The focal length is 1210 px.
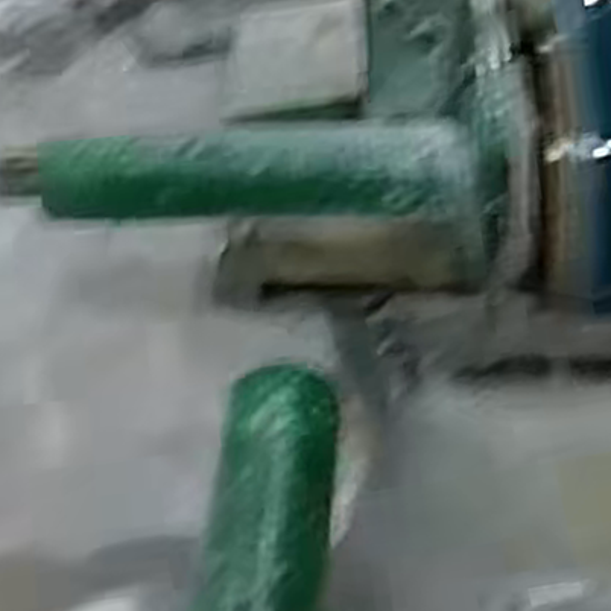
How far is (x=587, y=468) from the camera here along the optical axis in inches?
62.23

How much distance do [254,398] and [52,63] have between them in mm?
1683

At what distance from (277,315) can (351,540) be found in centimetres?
35.8

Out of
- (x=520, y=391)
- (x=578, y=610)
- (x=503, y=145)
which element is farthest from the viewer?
(x=520, y=391)

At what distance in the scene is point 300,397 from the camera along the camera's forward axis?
2.835 ft

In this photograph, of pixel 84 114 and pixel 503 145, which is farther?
pixel 84 114

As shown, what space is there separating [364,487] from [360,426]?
0.293 ft

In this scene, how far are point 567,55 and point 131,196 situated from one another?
15.96 inches

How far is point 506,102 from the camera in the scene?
1.04m

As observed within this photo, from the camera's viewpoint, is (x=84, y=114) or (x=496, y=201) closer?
(x=496, y=201)

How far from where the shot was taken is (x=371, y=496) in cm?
161.6

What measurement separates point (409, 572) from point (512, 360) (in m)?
0.37

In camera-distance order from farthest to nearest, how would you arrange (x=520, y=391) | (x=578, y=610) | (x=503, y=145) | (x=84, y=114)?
1. (x=84, y=114)
2. (x=520, y=391)
3. (x=578, y=610)
4. (x=503, y=145)

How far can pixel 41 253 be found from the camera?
6.340ft

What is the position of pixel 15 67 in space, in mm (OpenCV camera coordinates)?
(-585, -479, 2383)

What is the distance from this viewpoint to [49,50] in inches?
95.12

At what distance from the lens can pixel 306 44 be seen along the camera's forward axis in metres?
1.70

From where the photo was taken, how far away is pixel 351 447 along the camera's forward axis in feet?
5.43

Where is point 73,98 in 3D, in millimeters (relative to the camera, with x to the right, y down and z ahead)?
(-447, -399, 2287)

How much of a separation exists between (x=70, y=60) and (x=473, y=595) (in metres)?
1.38

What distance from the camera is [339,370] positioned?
1773 millimetres

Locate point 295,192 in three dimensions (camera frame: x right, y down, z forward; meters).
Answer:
(-0.009, -0.104, 1.109)

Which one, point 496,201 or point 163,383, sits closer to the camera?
point 496,201
